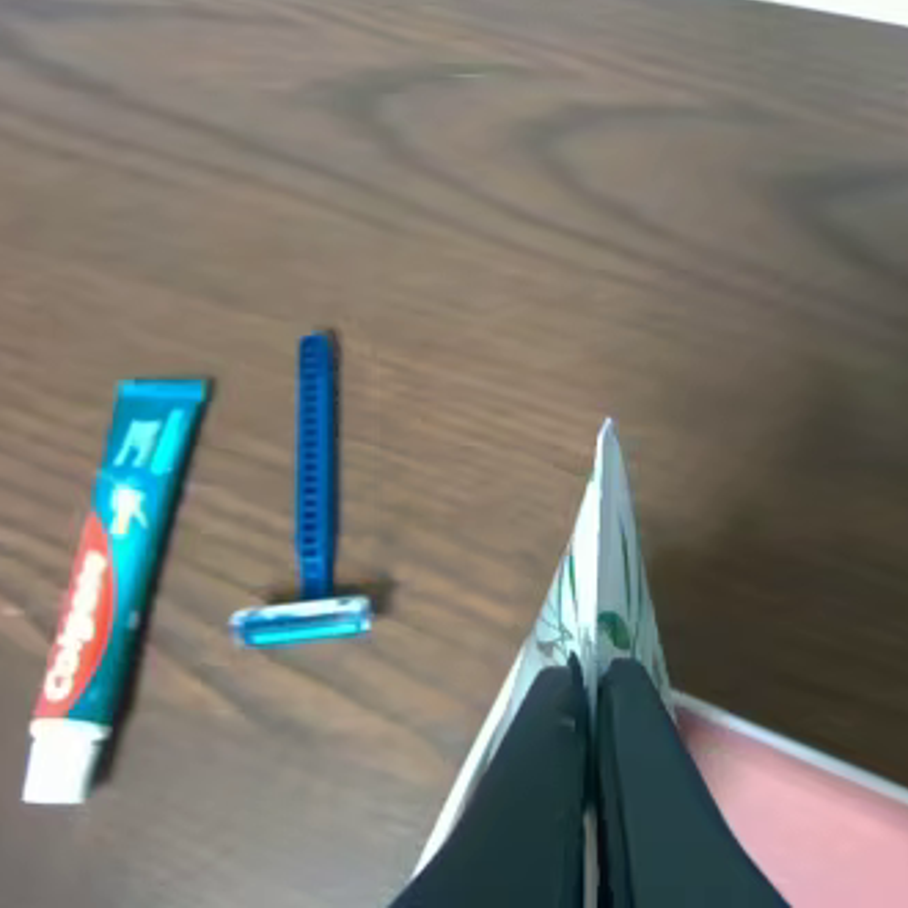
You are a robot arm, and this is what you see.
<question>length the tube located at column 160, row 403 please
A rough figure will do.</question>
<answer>Approx. 6 in.</answer>
